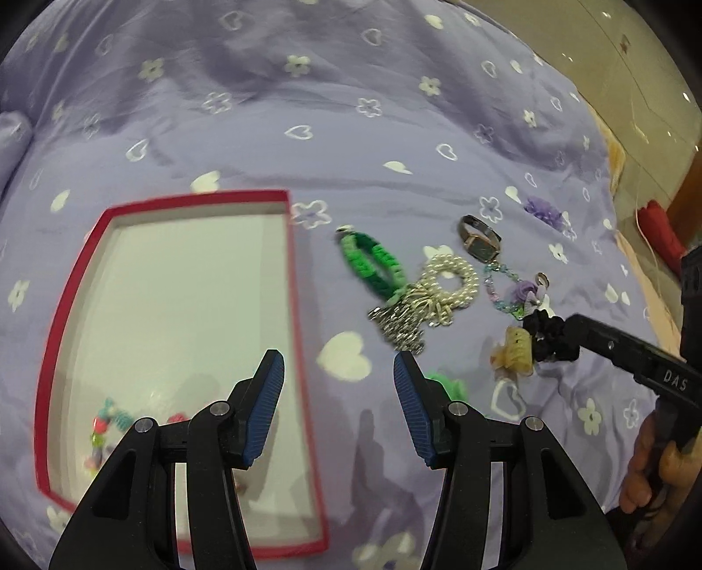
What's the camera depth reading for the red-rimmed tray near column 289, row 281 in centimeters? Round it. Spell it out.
twenty-one centimetres
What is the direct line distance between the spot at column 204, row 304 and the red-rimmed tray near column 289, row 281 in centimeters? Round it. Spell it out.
seven centimetres
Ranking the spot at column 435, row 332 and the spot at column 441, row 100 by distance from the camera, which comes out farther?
the spot at column 441, row 100
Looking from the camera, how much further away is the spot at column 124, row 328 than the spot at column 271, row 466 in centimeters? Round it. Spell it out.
three centimetres
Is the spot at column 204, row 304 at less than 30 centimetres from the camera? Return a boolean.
true
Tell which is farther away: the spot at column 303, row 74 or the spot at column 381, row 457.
the spot at column 303, row 74
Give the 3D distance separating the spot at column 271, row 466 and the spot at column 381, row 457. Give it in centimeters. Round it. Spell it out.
seven centimetres
